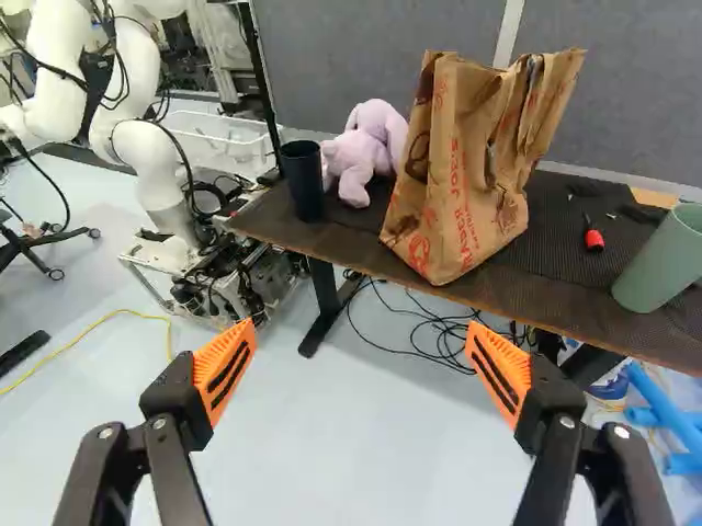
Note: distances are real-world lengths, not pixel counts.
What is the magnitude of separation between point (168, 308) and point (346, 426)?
0.937 meters

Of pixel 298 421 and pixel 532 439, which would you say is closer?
pixel 532 439

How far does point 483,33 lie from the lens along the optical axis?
651mm

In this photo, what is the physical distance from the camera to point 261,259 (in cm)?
98.6

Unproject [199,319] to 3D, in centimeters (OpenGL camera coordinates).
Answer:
(-71.9, -20.0, -115.2)

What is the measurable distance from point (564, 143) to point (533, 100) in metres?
0.449

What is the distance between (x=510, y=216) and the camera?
20.59 inches

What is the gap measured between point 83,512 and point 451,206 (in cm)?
42.9

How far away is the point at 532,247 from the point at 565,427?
533 mm

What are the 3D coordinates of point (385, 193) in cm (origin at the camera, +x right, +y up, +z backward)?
(6.7, 22.3, -72.1)

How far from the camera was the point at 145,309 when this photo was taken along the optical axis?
1.287 meters

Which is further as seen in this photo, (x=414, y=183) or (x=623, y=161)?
(x=623, y=161)

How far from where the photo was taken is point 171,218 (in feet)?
2.647

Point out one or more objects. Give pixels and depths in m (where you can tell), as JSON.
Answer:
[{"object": "floor", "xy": [330, 449], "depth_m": 0.837}, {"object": "dark cup", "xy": [304, 181], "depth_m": 0.567}, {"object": "green cup", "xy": [664, 264]}, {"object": "desk", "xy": [330, 244], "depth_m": 0.583}, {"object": "pink plush toy", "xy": [368, 148], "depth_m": 0.666}, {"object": "loose black cables", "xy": [433, 334]}]

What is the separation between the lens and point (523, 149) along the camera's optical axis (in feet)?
1.473

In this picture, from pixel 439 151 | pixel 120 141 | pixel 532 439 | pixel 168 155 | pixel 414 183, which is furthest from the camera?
pixel 168 155

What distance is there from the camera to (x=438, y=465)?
0.788 m

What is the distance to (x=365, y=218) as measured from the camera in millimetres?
650
